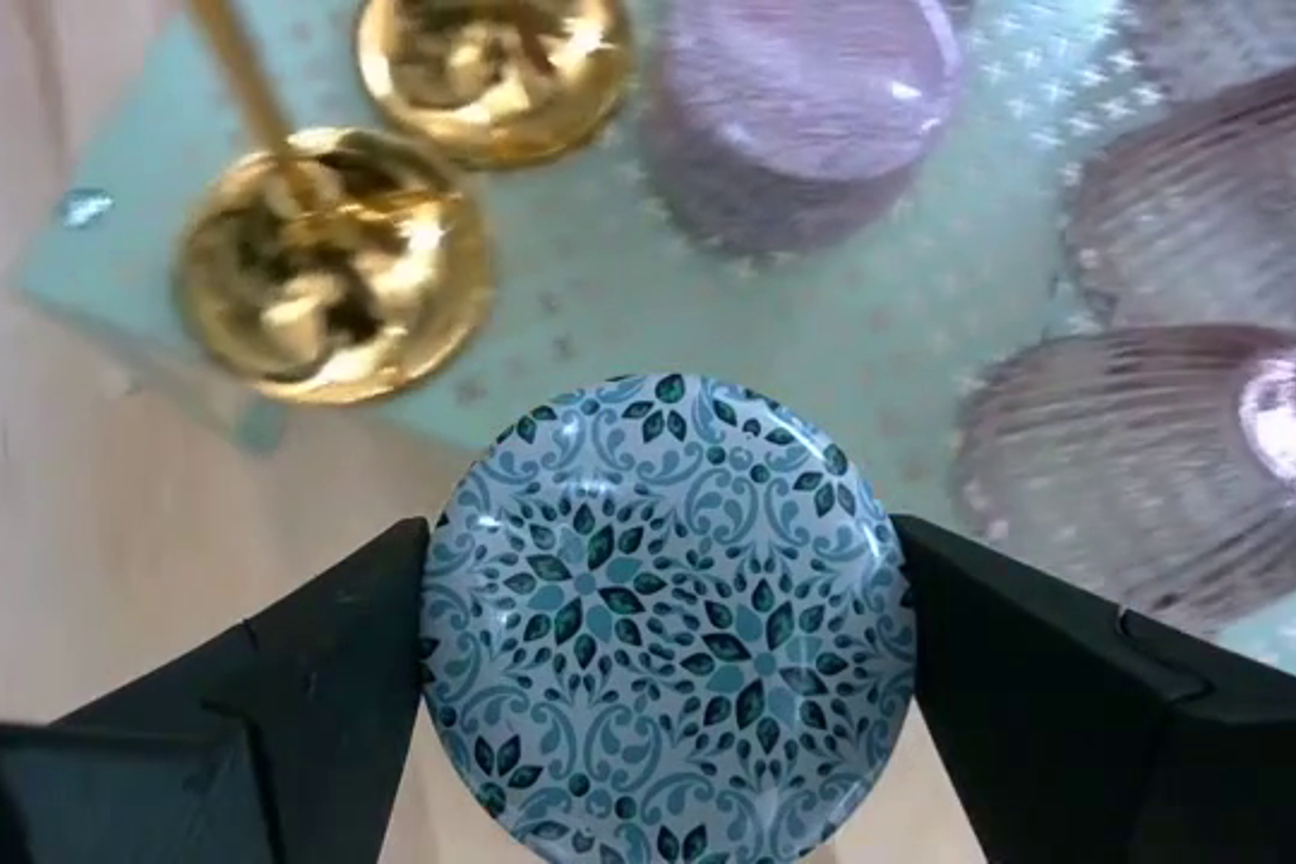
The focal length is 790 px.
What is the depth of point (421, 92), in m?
0.177
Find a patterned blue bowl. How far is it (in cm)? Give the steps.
Pixel: (670, 615)
Endpoints: (423, 619), (913, 619)
Size in the image = 913 - 423 = 490 px
Real size ≈ 5.8 cm
Distance = focal length · real size / size in the image = 790 · 5.8 / 490 = 9.4 cm
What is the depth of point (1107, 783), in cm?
6.6
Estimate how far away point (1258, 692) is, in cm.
6.1
